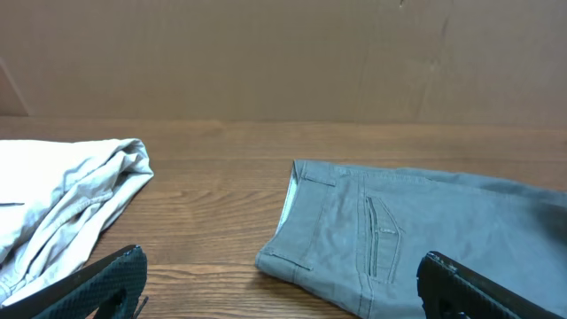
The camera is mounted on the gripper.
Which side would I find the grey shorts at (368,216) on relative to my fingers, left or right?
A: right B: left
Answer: A: right
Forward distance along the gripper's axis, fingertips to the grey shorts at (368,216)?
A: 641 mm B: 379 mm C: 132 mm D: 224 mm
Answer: D: 224 mm
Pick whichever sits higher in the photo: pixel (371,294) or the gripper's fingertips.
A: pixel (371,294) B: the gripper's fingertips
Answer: B: the gripper's fingertips
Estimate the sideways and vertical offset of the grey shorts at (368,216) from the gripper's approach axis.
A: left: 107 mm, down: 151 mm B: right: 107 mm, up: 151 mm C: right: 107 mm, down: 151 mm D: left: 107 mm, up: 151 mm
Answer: C: right: 107 mm, down: 151 mm
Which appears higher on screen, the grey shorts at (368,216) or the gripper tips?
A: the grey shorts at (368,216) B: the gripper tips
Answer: A: the grey shorts at (368,216)
